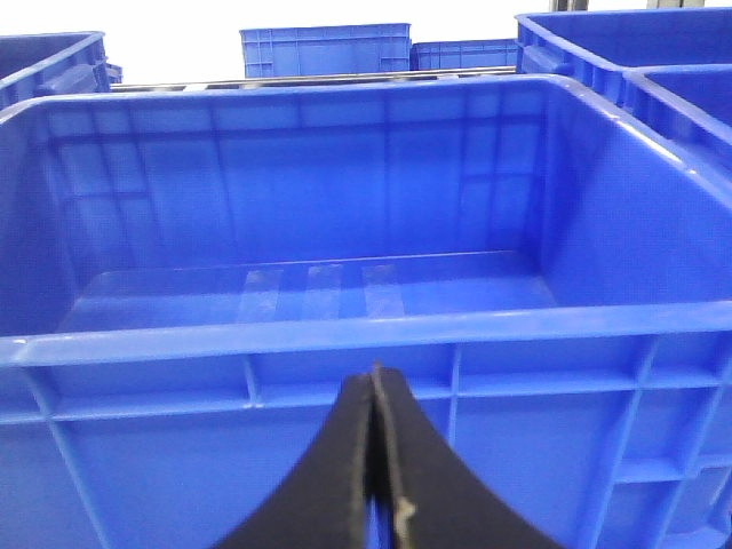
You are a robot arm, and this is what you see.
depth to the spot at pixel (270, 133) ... 454 mm
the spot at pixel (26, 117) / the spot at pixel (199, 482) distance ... 340 mm
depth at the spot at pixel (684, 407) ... 201 mm
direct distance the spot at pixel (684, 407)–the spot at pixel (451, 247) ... 322 mm
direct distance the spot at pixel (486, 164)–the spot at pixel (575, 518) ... 305 mm
